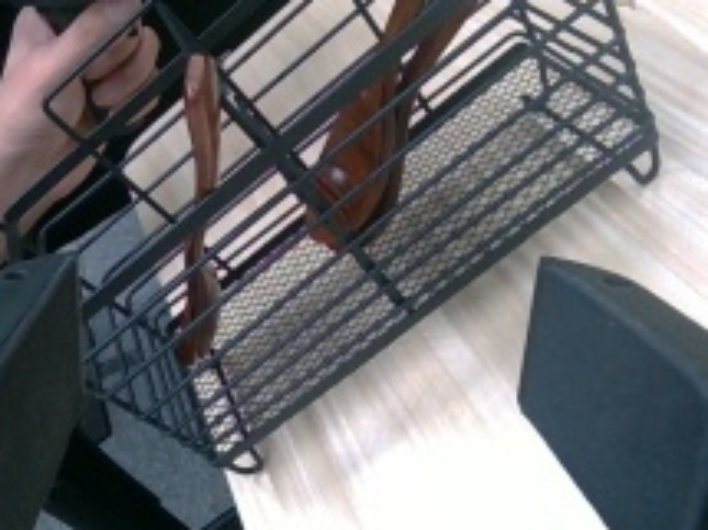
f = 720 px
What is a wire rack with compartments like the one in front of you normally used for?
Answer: Holding and organising small items
How much is the distance from pixel x=627, y=350 to pixel x=334, y=360? Report lengths in cm. Digits only.
Answer: 20.5
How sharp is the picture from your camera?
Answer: The picture is somewhat blurry and low in resolution, with a bright patch on the table.
How far is it from pixel x=390, y=459 over to the utensils at x=354, y=162? Report lengths in cm. Digits only.
Answer: 11.2
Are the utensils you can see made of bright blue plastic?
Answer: No, they're brown and look wooden.
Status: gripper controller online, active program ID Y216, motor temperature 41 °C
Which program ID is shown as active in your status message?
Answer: The active program ID is Y216.
